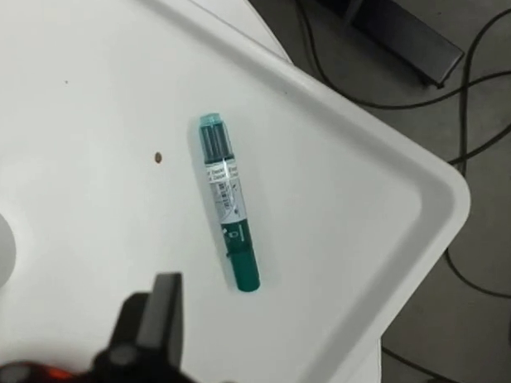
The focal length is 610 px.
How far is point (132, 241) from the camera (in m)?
0.47
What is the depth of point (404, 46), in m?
1.08
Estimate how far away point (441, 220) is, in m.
0.43
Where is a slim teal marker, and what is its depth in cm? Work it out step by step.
Position in the image: (219, 161)
Edges: (210, 114), (247, 291)
Span in the image = sqrt((247 - 210)^2 + (291 - 114)^2) = 181 px
True span: about 13.3 cm
Depth = focal length * true span / span in the image = 610 * 13.3 / 181 = 44.8 cm
